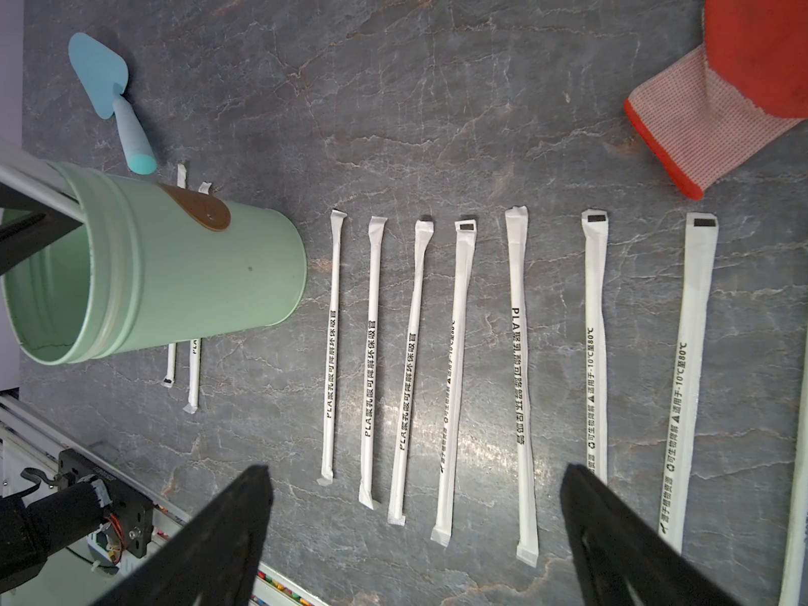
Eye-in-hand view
[INFO] lateral correction for the red glove located at (785,59): Right.
[INFO] the red glove located at (785,59) approach-axis distance ahead of gripper: 0.14 m.
